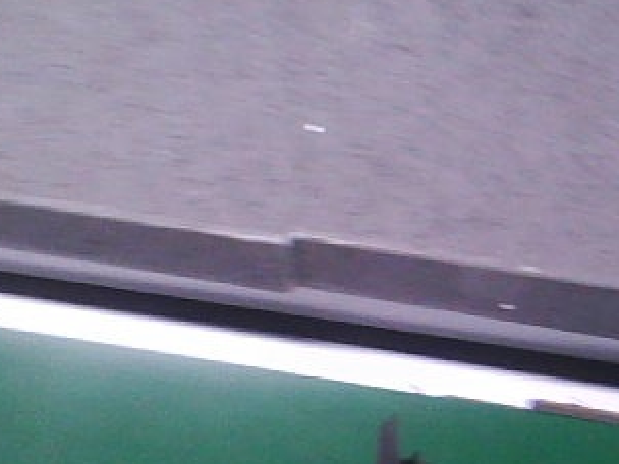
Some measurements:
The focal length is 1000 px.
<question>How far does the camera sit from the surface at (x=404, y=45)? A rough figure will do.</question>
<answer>Roughly 18 inches from the viewpoint.</answer>
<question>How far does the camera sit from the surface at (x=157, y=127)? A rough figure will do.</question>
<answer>Roughly 17 inches from the viewpoint.</answer>
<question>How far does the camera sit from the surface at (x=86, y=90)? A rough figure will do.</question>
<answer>Roughly 18 inches from the viewpoint.</answer>
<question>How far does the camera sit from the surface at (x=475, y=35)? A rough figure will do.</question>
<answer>Roughly 19 inches from the viewpoint.</answer>
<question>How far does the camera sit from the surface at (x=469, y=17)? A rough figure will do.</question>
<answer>Roughly 19 inches from the viewpoint.</answer>
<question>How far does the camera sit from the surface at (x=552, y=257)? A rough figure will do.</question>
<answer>Roughly 16 inches from the viewpoint.</answer>
